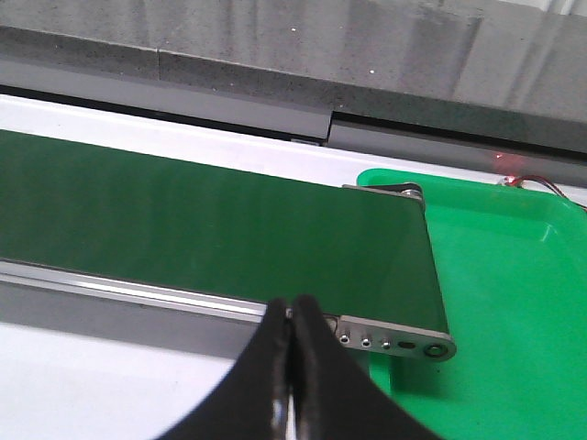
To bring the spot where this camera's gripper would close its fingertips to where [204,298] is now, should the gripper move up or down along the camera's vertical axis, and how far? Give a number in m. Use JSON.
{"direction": "down", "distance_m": 0.029}

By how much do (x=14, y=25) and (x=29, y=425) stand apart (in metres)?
0.47

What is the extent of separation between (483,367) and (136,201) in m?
0.31

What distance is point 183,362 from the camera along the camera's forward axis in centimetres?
34.5

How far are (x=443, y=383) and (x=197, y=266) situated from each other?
0.21 metres

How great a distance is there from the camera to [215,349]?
34.8cm

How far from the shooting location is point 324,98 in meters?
0.56

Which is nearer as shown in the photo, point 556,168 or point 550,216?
point 550,216

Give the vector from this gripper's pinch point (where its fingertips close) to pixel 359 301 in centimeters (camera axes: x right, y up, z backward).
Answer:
(4.6, -3.3, -20.2)

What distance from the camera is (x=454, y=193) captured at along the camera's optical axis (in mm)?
524

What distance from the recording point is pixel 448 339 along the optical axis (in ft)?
0.99

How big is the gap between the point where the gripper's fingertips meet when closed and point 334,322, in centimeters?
19.7

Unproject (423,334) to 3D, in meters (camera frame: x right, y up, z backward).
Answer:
(0.088, -0.083, -0.301)

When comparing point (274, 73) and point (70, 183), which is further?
point (274, 73)

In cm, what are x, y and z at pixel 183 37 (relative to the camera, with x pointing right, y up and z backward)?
(-13.9, 22.5, -59.2)

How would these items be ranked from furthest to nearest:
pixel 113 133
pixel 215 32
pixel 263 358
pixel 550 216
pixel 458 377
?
pixel 215 32, pixel 113 133, pixel 550 216, pixel 458 377, pixel 263 358

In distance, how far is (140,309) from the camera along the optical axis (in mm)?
321

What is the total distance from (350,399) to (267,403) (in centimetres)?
1.3

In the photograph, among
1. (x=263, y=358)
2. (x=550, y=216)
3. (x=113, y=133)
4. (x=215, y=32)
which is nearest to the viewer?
(x=263, y=358)

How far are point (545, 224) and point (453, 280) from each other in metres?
0.17

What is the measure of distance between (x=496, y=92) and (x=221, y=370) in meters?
0.49

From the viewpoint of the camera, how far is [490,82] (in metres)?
0.62

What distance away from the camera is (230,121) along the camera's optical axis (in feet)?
1.99

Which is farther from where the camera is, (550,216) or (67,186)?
(550,216)

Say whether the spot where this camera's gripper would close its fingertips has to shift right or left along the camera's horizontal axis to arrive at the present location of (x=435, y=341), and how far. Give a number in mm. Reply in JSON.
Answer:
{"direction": "right", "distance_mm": 93}

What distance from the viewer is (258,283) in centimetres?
31.9

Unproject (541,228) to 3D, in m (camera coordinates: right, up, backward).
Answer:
(0.290, -0.022, -0.526)
